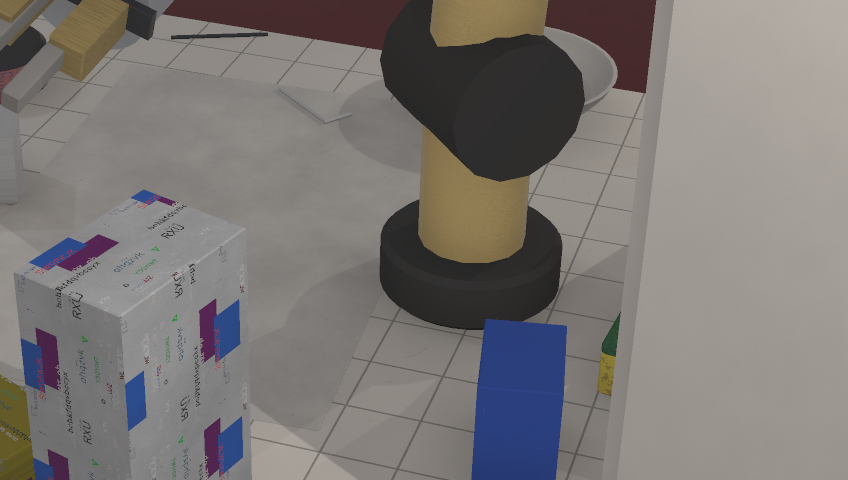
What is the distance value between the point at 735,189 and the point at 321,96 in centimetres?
65.7

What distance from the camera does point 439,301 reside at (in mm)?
1045

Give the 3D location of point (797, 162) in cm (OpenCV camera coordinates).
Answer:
(14.2, -2.9, 66.8)

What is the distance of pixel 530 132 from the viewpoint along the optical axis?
100.1 centimetres

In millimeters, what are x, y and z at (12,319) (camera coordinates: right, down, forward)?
(-245, 47, 1049)

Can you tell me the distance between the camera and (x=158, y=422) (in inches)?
32.10

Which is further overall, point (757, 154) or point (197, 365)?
point (197, 365)

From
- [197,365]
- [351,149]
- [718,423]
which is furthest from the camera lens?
[351,149]

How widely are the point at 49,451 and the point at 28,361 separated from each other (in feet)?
0.16

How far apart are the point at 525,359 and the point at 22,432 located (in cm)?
26.5

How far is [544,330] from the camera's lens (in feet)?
3.09

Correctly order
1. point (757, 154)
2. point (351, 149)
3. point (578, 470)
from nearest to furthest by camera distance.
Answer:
point (757, 154) < point (578, 470) < point (351, 149)

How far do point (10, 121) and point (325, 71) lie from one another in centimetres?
27.5

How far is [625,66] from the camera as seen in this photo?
290.8 cm

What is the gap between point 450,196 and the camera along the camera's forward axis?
3.393 ft

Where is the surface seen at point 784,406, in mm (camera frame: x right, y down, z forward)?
(148, 68, 723)

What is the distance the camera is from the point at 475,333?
1.05 metres

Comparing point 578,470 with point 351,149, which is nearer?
point 578,470

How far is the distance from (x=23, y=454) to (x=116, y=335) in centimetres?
17.1

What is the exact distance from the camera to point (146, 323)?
0.78 metres

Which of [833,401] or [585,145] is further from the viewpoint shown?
[585,145]

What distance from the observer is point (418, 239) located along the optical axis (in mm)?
1074

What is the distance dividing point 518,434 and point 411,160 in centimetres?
35.8
